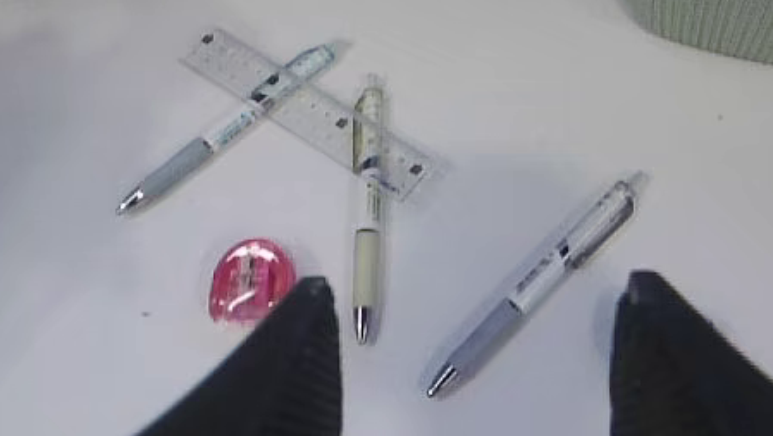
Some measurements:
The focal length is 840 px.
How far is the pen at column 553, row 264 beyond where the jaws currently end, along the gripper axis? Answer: approximately 234 mm
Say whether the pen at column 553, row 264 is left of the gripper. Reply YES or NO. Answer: NO
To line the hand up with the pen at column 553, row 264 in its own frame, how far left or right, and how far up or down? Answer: 43 mm right, 154 mm down
